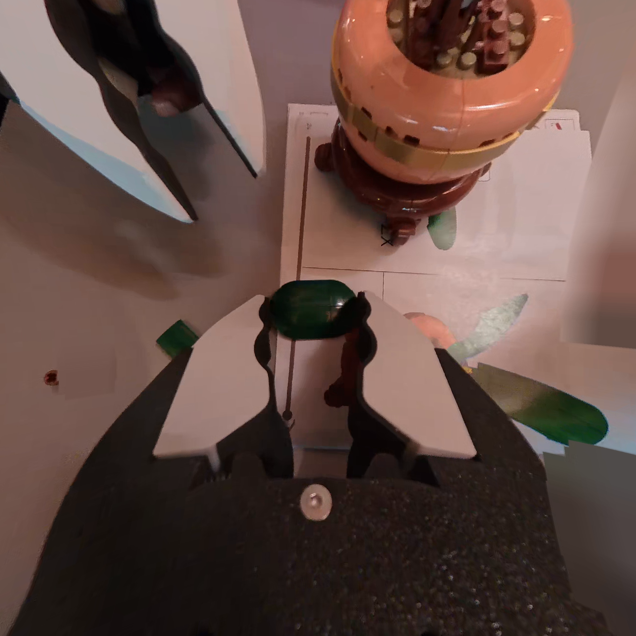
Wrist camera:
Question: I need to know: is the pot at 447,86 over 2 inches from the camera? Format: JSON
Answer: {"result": true}

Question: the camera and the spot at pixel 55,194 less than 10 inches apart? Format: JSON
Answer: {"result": true}

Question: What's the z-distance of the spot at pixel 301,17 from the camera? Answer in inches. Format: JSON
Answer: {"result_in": 6.9}

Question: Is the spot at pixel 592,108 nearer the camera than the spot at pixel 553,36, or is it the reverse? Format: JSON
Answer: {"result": "spot at pixel 553,36"}

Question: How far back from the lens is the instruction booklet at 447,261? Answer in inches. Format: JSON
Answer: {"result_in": 5.8}

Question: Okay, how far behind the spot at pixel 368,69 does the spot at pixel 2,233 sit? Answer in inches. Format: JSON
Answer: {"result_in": 2.7}

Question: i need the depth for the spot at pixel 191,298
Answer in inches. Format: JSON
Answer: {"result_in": 5.8}

